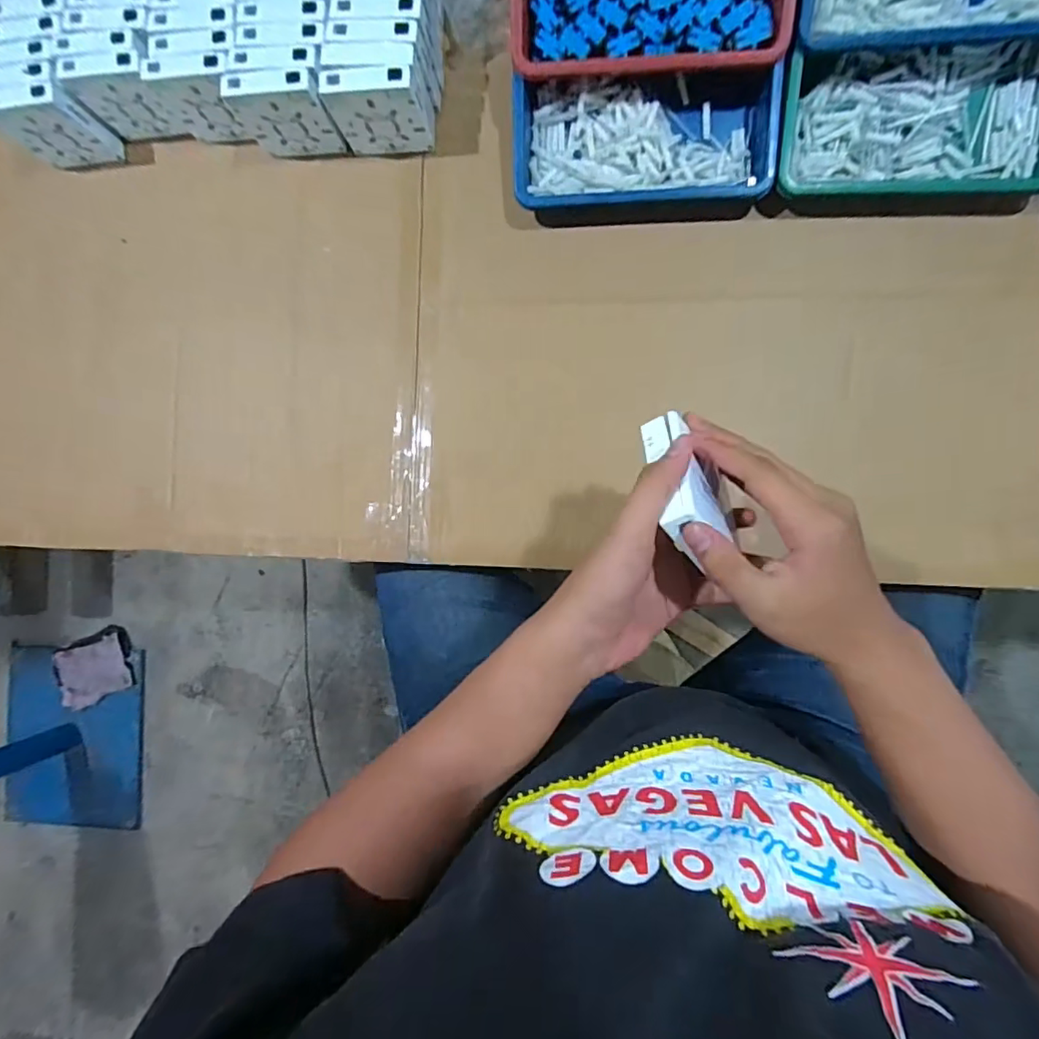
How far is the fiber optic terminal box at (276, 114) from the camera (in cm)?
54.4
